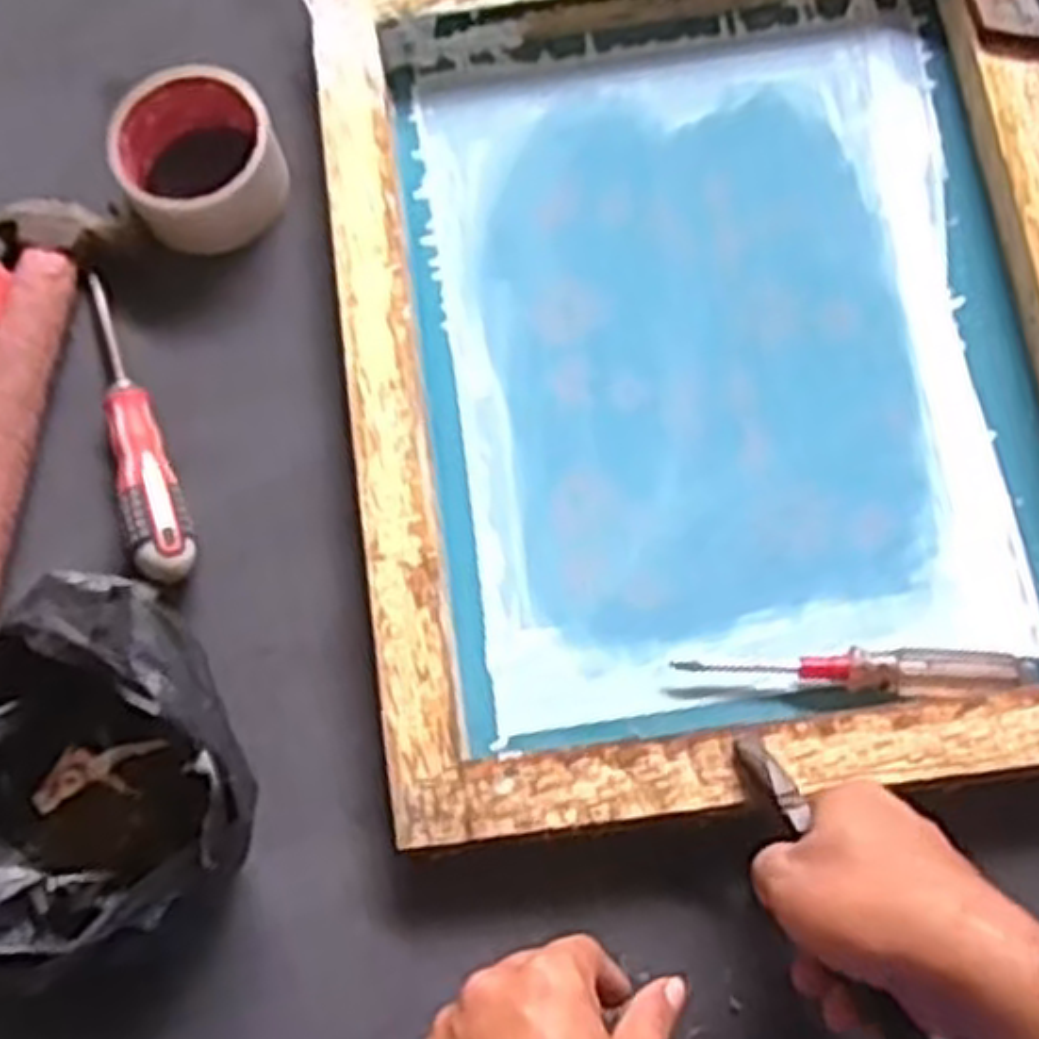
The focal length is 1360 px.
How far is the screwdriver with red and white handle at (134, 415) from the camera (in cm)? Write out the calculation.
Endpoints: (93, 274), (170, 587)
Real span ≈ 16.8 cm
Span in the image = √((170 − 93)² + (587 − 274)²) = 322 px
Depth = focal length × real span / span in the image = 1360 × 16.8 / 322 = 71.0 cm
